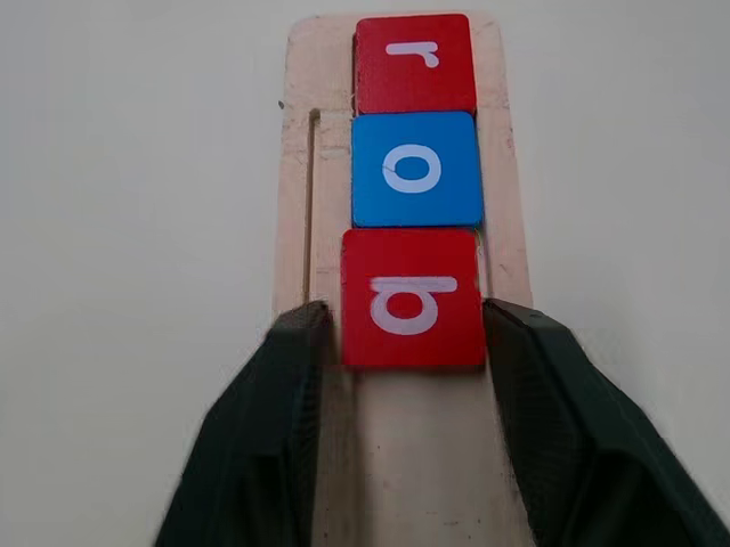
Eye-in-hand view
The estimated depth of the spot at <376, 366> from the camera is 10 cm.
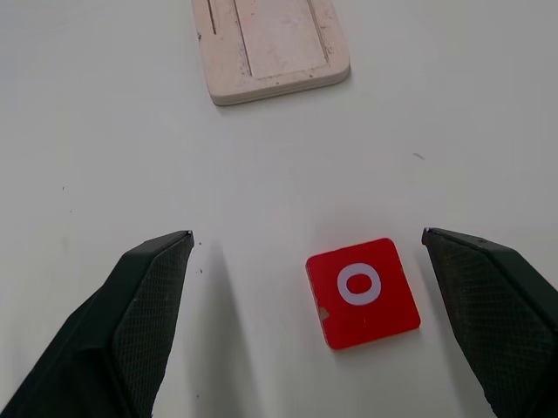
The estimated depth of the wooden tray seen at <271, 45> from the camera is 17 cm.
